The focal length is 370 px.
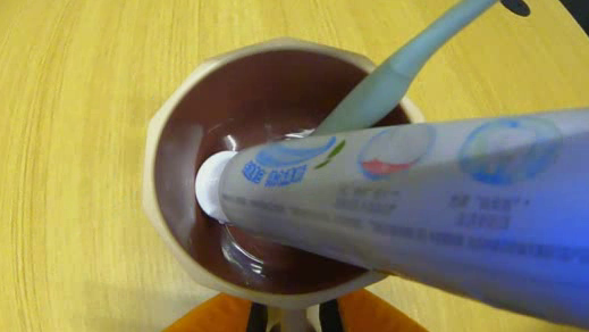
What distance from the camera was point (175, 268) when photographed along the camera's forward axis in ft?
0.786

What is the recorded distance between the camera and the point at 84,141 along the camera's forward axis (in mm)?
255

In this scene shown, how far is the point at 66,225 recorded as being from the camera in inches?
9.36

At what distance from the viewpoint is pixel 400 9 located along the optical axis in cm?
31.7

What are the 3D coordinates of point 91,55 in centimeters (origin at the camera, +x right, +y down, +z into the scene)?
(-18.1, -10.7, 27.1)

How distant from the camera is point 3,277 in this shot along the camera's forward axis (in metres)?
0.213

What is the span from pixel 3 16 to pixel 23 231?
0.270 metres

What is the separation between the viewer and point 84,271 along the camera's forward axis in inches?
9.18

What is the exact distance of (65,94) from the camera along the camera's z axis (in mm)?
258

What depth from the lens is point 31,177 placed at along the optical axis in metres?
0.238

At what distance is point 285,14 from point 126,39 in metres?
0.147

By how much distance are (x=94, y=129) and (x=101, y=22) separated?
0.400 feet

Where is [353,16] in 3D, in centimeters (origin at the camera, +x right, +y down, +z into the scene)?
(5.6, -15.7, 30.9)

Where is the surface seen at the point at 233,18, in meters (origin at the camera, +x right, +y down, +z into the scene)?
(-0.056, -0.149, 0.299)

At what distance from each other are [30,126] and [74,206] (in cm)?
8.9

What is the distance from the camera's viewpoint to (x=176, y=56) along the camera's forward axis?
0.286 metres

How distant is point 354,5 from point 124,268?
32.8cm

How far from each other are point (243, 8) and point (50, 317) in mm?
348
